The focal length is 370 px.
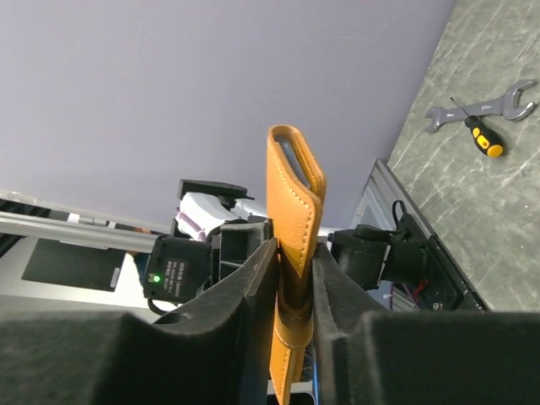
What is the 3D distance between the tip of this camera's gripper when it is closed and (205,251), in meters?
0.188

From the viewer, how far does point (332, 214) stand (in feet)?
2.768

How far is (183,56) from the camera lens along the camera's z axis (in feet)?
2.164

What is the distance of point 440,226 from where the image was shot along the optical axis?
1.705 ft

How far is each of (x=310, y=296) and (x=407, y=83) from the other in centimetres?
66.4

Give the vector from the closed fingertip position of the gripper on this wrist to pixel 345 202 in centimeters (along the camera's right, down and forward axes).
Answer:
(16.4, -1.7, 67.8)

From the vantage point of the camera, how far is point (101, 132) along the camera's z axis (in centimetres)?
73.2

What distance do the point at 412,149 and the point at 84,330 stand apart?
2.225 feet

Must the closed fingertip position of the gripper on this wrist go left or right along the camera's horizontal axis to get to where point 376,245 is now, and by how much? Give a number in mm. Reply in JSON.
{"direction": "right", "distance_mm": 133}

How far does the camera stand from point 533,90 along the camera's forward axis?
39.0cm

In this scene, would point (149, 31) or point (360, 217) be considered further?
point (360, 217)

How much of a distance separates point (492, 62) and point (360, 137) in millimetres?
305

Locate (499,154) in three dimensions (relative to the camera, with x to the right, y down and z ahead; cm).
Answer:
(27.8, -5.8, 41.5)

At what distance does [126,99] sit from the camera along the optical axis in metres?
0.699

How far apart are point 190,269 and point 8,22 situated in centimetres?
58.9

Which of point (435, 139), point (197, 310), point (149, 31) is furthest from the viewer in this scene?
point (149, 31)

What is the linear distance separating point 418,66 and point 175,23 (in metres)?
0.445

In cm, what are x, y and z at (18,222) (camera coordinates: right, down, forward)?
(-51.7, 4.1, 81.2)

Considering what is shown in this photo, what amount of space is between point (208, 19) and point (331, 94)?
0.828 ft

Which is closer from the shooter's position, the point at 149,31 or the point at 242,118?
the point at 149,31

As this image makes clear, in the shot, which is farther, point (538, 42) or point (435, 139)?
point (435, 139)

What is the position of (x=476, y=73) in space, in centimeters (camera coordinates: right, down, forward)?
(29.8, -18.6, 49.8)

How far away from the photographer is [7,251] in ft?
8.659

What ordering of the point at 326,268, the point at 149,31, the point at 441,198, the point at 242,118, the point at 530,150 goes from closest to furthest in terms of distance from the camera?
the point at 326,268 < the point at 530,150 < the point at 441,198 < the point at 149,31 < the point at 242,118

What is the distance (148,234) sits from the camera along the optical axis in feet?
2.814

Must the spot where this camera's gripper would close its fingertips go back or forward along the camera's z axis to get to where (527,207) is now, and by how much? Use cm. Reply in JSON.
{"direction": "forward", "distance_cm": 22.2}

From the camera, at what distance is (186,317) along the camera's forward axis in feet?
0.244
